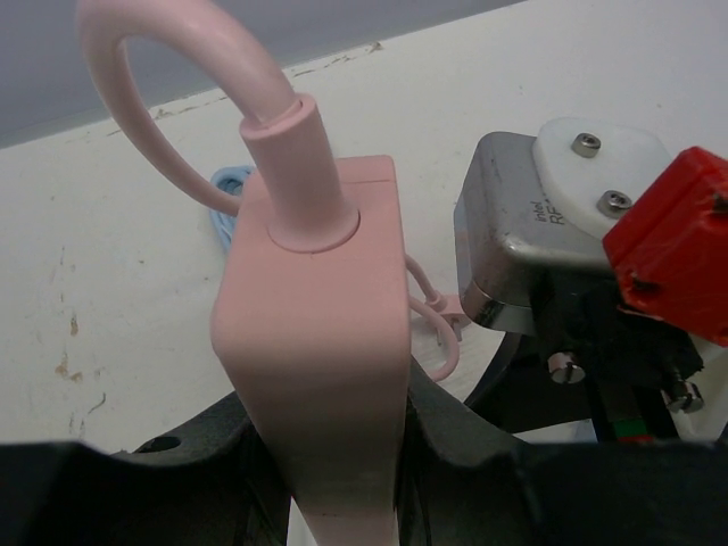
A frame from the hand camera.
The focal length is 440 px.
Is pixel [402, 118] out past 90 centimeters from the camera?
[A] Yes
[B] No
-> B
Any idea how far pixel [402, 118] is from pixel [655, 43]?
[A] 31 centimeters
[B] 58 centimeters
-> A
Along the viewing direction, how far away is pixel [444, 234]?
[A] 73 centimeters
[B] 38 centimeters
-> B
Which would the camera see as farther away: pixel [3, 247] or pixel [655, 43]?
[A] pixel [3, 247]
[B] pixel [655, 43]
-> B
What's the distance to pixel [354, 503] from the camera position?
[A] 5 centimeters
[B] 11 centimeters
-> B
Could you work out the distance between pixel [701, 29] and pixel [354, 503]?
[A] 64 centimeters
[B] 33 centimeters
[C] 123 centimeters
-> A
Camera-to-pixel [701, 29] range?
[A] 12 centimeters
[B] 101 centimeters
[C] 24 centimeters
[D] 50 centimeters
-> D
